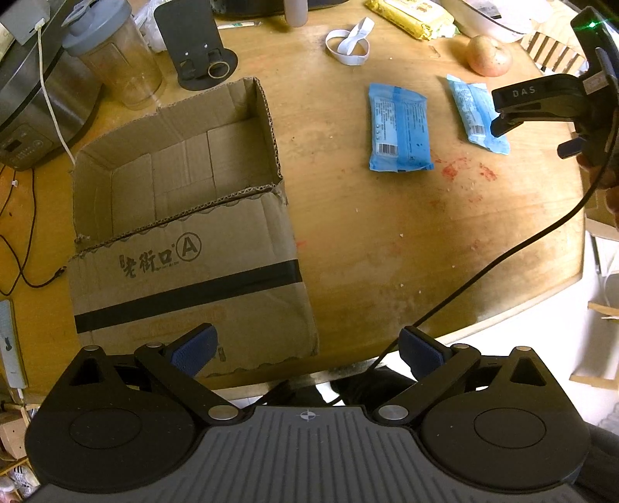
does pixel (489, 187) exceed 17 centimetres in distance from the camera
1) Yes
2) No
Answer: 1
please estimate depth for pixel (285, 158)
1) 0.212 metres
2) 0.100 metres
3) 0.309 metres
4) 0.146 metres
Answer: 3
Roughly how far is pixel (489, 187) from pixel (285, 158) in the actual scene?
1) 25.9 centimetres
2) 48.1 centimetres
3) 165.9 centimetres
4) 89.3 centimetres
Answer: 1
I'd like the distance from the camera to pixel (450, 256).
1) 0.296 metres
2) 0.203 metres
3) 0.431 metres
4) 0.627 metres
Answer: 1
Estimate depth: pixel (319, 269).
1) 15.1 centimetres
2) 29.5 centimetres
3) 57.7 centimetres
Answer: 2
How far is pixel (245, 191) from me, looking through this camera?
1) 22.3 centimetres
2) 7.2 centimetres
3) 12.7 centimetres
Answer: 1
